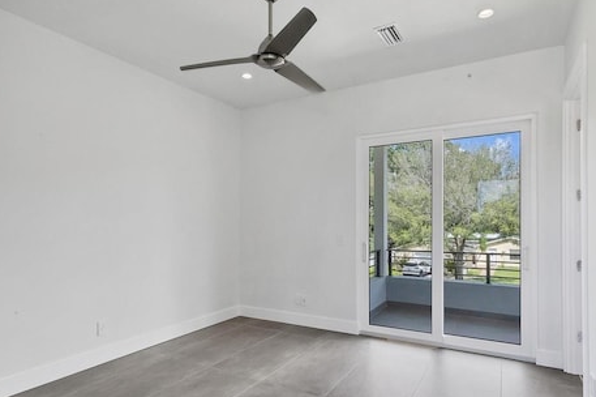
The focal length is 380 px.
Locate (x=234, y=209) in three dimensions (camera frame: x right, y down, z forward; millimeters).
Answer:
(-882, 163, 5314)

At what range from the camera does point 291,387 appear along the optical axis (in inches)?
118

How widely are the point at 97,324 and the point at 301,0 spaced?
329 centimetres

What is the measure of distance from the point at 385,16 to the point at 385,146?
164cm

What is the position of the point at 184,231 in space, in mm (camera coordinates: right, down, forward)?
(-1338, 401, 4532)

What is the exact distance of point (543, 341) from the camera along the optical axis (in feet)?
11.1

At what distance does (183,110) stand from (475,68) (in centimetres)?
321

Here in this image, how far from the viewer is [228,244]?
5.19 m

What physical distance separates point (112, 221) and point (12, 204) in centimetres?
86

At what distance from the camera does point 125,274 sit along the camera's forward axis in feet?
12.5

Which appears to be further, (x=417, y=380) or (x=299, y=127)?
(x=299, y=127)

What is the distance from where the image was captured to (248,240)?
5281 mm

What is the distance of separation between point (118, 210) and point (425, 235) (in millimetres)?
3182

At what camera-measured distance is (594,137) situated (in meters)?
2.29

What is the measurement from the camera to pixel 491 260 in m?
3.75

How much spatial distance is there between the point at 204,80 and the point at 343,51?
1653 millimetres

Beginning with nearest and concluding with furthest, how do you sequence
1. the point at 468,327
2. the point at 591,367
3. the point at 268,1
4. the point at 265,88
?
the point at 591,367 → the point at 268,1 → the point at 468,327 → the point at 265,88

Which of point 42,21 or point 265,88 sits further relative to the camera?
point 265,88

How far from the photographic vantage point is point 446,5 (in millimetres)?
2926

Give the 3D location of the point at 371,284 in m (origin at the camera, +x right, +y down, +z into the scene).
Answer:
(0.87, 1.02, 4.45)

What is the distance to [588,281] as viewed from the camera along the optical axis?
2.33 m

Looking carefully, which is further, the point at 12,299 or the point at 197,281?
the point at 197,281

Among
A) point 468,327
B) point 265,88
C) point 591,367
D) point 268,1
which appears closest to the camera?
point 591,367
